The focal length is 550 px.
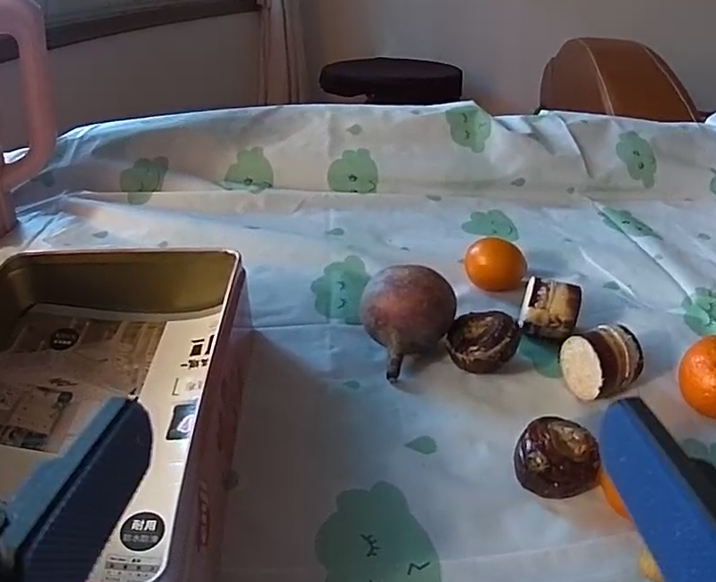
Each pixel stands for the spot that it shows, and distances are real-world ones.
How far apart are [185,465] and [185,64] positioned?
193.7 centimetres

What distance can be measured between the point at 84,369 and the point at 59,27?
1330 mm

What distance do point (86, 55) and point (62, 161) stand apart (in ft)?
3.699

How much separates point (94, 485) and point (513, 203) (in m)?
0.430

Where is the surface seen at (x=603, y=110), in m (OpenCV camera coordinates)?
(0.639, -0.460, 1.258)

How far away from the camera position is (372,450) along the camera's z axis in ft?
0.745

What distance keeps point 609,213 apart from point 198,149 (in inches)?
14.72

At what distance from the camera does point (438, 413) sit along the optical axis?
24.6 cm

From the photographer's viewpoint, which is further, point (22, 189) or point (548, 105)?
point (548, 105)

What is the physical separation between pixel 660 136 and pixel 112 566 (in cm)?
58.4

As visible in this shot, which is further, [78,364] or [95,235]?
[95,235]

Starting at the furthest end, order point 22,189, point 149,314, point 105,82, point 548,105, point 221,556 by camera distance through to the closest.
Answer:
point 548,105, point 105,82, point 22,189, point 149,314, point 221,556

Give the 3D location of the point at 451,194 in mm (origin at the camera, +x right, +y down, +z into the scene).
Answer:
(81, -83, 465)

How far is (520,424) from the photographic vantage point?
0.238 metres

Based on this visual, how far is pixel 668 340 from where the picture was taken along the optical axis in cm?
28.3

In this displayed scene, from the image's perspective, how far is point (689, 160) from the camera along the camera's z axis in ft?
1.596

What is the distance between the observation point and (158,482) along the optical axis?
8.05 inches

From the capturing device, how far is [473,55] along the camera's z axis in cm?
235.7

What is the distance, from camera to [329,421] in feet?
0.795

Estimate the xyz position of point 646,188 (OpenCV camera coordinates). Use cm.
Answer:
(28.4, -9.6, 47.4)

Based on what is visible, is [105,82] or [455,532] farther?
[105,82]

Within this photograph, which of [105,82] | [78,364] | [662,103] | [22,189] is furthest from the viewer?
[105,82]

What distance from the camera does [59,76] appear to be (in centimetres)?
123.1
